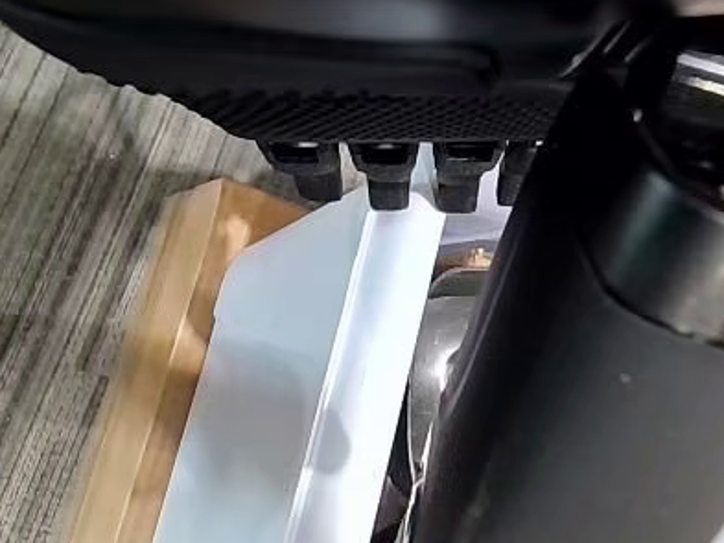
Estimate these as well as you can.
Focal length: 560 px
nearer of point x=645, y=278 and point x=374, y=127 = point x=645, y=278
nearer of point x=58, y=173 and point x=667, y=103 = point x=667, y=103
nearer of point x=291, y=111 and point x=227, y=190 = point x=291, y=111
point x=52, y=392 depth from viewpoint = 23 inches
